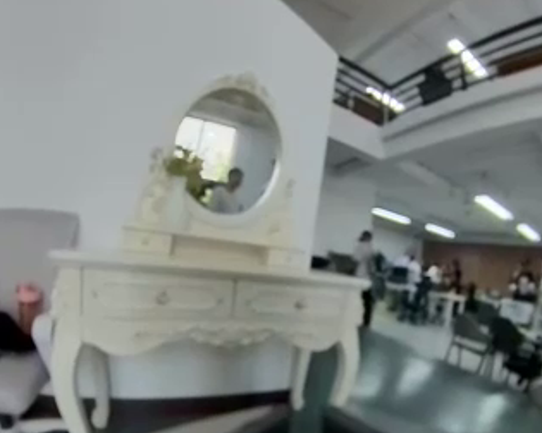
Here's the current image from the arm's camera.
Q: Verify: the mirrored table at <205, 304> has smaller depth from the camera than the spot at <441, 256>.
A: yes
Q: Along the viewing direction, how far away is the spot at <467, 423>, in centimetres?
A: 90.4 cm
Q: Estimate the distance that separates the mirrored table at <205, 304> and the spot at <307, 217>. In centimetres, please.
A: 72.8 cm
